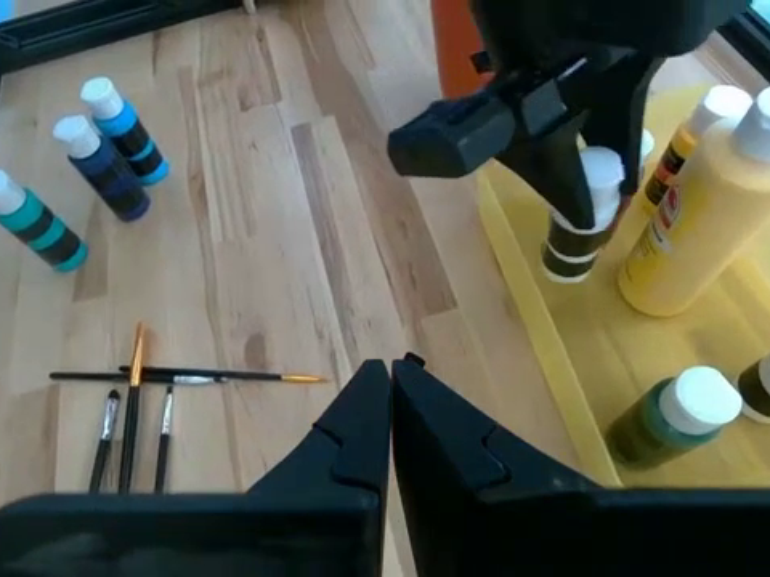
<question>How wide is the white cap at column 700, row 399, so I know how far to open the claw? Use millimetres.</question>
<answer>30 millimetres.</answer>
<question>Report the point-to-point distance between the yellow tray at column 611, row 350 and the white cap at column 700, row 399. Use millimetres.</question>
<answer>121 millimetres.</answer>
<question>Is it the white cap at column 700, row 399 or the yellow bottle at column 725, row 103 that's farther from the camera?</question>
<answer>The yellow bottle.</answer>
